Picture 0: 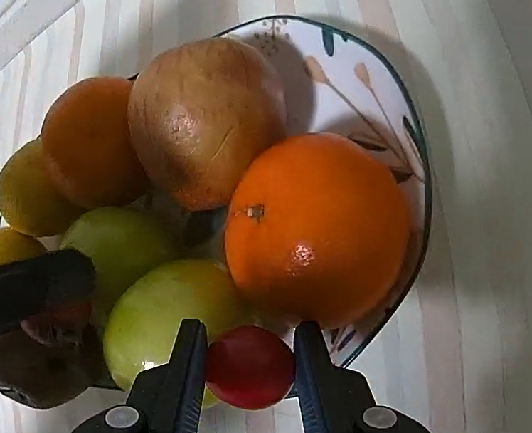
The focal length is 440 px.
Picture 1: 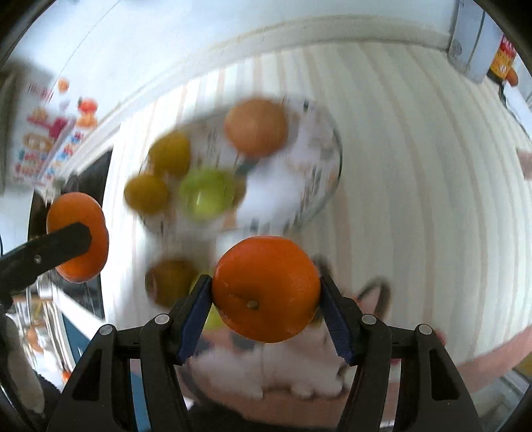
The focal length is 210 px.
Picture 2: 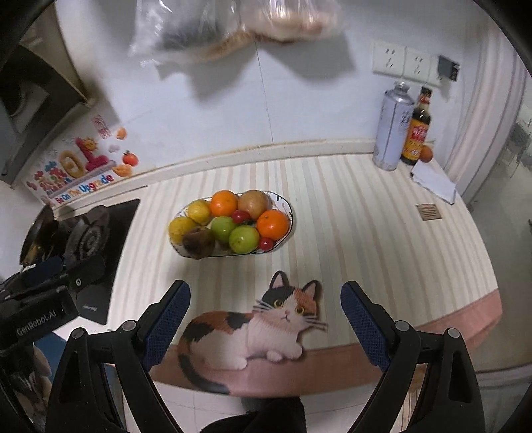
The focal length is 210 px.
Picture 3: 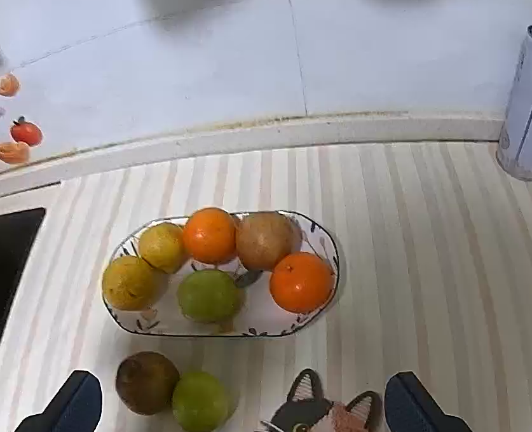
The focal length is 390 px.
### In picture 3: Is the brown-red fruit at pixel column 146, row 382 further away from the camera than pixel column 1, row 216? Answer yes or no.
No.

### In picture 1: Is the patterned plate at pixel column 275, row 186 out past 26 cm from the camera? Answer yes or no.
No.

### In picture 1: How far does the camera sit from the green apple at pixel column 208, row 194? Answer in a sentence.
The camera is separated from the green apple at pixel column 208, row 194 by 18.4 cm.

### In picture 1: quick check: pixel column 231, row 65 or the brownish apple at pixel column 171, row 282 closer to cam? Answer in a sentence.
Out of pixel column 231, row 65 and the brownish apple at pixel column 171, row 282, closest to the camera is the brownish apple at pixel column 171, row 282.

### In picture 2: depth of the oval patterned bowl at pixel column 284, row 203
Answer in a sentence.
The oval patterned bowl at pixel column 284, row 203 lies at roughly 43.7 cm from the camera.

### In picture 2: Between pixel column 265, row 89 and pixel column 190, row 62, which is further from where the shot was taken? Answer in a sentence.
Measured from the camera, the farther of pixel column 190, row 62 and pixel column 265, row 89 is pixel column 265, row 89.

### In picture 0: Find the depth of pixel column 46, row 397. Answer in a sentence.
Seen from the camera, pixel column 46, row 397 lies at a depth of 16.8 cm.

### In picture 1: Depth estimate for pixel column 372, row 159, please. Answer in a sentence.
The camera sees pixel column 372, row 159 at a depth of 18.7 cm.

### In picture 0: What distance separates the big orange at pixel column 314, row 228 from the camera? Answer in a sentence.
The camera is separated from the big orange at pixel column 314, row 228 by 12.0 cm.

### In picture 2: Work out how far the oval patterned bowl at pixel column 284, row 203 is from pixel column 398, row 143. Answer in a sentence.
The direct distance between the oval patterned bowl at pixel column 284, row 203 and pixel column 398, row 143 works out to 33.7 cm.

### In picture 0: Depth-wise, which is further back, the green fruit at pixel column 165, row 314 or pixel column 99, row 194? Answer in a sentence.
Of the green fruit at pixel column 165, row 314 and pixel column 99, row 194, the camera is farther from pixel column 99, row 194.

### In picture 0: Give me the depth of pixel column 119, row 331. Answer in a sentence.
The depth of pixel column 119, row 331 is 14.3 cm.

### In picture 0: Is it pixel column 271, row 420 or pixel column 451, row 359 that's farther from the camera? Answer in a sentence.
Between pixel column 271, row 420 and pixel column 451, row 359, the one lying at greater depth is pixel column 271, row 420.

